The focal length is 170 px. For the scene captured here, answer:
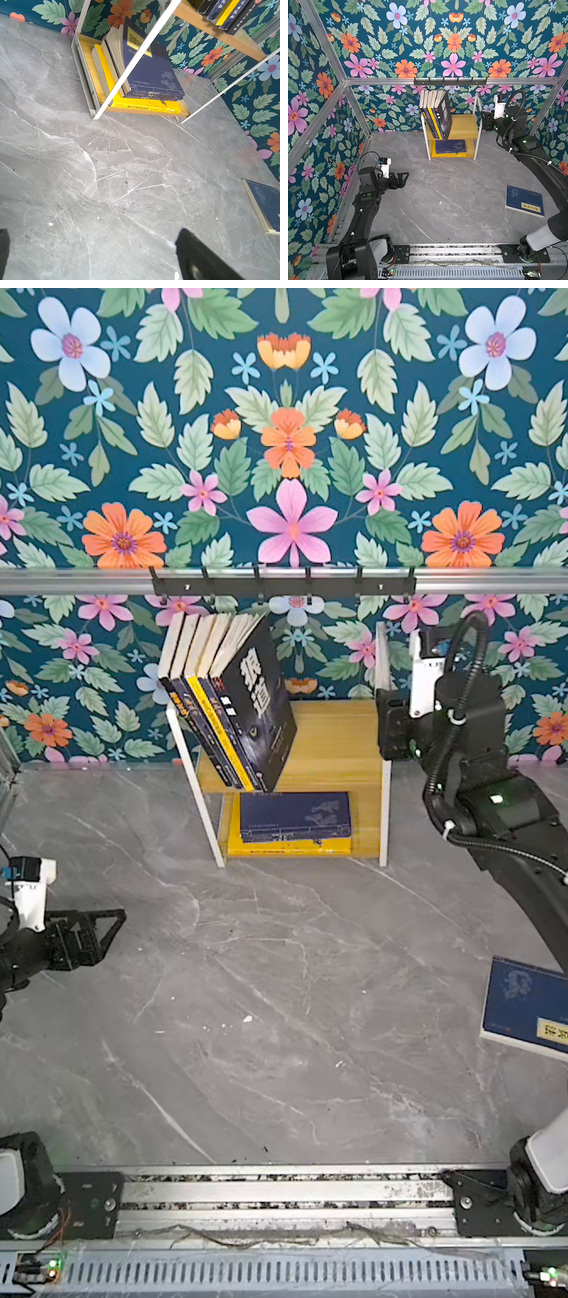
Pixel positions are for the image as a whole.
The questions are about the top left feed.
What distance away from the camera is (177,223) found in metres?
0.344

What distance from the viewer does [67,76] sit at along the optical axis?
340 millimetres

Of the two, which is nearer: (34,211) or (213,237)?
(34,211)

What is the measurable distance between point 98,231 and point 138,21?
53.5 cm

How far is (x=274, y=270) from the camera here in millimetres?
466

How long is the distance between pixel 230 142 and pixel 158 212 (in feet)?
1.495

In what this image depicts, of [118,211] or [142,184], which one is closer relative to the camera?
[118,211]

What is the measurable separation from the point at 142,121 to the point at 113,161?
148 millimetres

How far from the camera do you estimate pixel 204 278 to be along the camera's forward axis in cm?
8.1

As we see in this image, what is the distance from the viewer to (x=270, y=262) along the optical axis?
471 millimetres

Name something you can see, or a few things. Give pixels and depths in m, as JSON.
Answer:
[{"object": "navy book", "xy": [150, 71], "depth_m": 0.387}]

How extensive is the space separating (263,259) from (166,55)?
0.490m

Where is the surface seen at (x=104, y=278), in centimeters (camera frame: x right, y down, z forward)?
(-4.6, 16.7, 21.5)

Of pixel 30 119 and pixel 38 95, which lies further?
pixel 38 95

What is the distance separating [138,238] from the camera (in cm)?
27.5

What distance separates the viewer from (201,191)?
0.438 m

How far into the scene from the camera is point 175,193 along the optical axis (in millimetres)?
381

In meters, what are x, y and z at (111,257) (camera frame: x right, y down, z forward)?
(-0.040, 0.152, 0.234)
